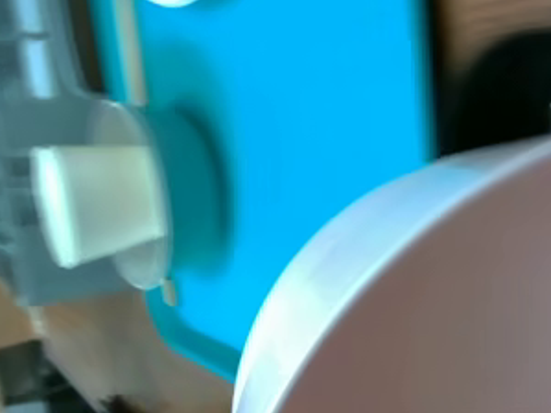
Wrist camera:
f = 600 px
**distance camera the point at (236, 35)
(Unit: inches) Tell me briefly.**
From the lens, the point at (236, 35) is about 12.9 inches away.

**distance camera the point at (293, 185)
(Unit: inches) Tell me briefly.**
From the lens, the point at (293, 185) is about 12.1 inches away.

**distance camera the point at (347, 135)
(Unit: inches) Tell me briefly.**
From the lens, the point at (347, 135) is about 10.5 inches away.

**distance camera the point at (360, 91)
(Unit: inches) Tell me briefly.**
From the lens, the point at (360, 91) is about 10.1 inches away.

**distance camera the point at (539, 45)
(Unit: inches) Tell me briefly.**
From the lens, the point at (539, 45) is about 7.4 inches away.

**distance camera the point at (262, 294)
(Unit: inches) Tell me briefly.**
From the lens, the point at (262, 294) is about 14.0 inches away.

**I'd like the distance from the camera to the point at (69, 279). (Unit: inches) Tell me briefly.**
Along the camera's viewing axis, the point at (69, 279) is 19.3 inches out.

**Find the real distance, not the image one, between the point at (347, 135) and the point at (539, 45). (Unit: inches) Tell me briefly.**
A string stretched from the point at (347, 135) to the point at (539, 45) would measure 3.7 inches.

